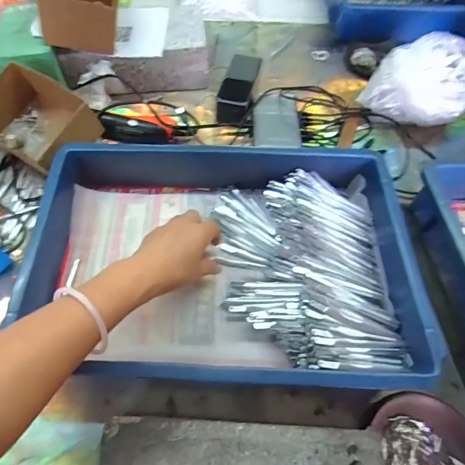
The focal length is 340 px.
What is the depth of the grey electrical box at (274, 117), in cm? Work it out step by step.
Opposite edges: (277, 93), (277, 147)
True size ≈ 8.8 cm
Size in pixels = 147 - 93 = 54 px
Depth = focal length · true size / size in pixels = 340 · 8.8 / 54 = 55.4 cm
